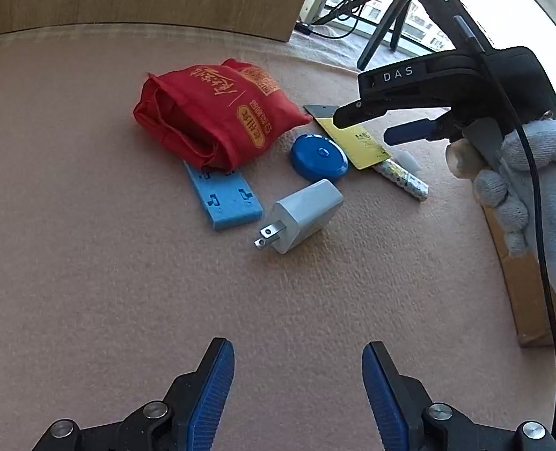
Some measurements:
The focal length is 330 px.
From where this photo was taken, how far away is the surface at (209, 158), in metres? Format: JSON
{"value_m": 0.213}
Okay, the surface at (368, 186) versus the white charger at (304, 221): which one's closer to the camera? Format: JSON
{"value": "white charger at (304, 221)"}
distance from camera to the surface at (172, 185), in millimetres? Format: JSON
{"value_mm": 221}
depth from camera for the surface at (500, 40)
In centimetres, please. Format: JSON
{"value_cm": 59.2}
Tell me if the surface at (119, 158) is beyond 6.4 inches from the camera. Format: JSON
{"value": true}
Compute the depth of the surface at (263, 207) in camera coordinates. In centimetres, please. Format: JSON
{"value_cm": 23.7}
